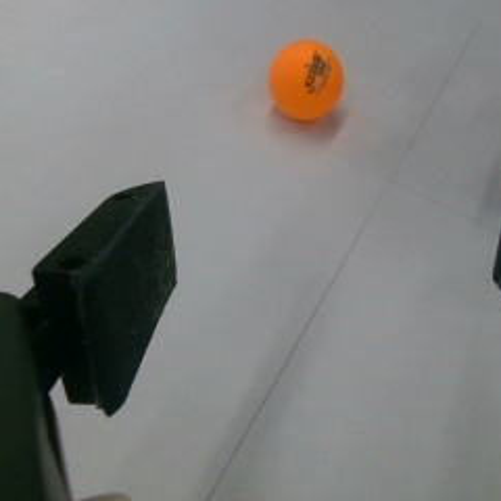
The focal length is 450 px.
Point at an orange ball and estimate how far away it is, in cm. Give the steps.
Location: (305, 82)
Opposite edges: (305, 40), (305, 120)
Apparent size = 120 - 40 = 80 px
Real size ≈ 3.8 cm
Distance from the camera = focal length * real size / apparent size = 450 * 3.8 / 80 = 21.4 cm
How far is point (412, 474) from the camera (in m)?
0.158
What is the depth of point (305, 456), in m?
0.158
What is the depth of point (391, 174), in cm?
24.1
